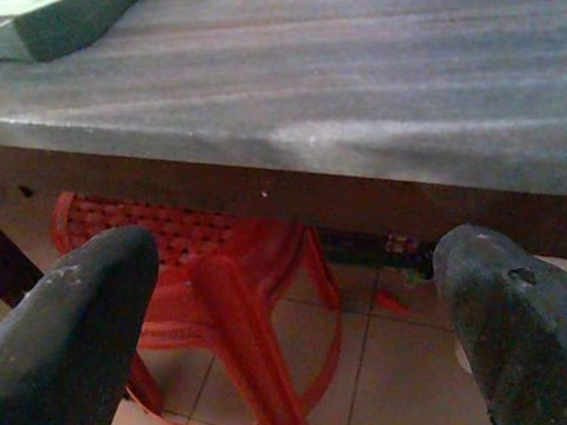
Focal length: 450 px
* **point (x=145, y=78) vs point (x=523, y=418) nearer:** point (x=523, y=418)
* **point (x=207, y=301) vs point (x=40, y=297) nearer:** point (x=40, y=297)
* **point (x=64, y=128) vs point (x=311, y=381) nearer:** point (x=64, y=128)
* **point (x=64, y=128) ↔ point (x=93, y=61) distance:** 2 in
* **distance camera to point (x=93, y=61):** 8 in
